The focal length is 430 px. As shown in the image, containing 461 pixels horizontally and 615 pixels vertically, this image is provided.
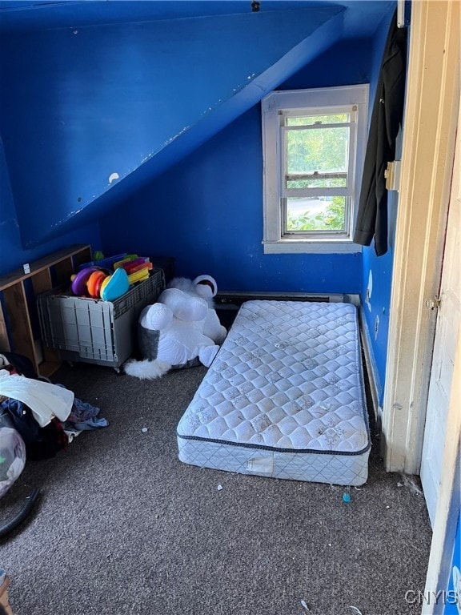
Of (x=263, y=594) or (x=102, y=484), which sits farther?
(x=102, y=484)

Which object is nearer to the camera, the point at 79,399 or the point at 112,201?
the point at 79,399

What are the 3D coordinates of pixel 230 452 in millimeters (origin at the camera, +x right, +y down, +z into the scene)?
(2, 605, 1799)

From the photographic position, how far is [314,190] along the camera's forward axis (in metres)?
3.18

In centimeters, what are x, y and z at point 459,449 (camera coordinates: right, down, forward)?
(50, 31, 95)

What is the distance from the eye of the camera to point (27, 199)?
2.43m

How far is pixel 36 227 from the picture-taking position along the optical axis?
8.12ft

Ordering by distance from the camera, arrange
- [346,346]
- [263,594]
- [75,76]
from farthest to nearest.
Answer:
1. [346,346]
2. [75,76]
3. [263,594]

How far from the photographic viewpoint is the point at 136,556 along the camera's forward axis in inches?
58.4

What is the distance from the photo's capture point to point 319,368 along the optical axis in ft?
7.59

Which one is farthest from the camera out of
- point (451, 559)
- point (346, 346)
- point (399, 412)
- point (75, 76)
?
point (346, 346)

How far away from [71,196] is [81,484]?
1.46 m

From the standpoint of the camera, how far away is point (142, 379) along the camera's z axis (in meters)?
2.58

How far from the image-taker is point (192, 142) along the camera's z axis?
2.62m

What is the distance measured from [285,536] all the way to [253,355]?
3.53 ft

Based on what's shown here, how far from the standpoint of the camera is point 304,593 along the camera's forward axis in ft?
4.39

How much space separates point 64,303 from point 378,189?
182 centimetres

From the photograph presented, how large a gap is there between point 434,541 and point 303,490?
2.37ft

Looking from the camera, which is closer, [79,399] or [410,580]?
[410,580]

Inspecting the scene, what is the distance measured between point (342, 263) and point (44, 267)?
208 centimetres

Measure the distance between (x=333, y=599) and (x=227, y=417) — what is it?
0.78 metres

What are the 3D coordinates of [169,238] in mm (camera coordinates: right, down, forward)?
(-492, -556, 3471)

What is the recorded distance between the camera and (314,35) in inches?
80.0
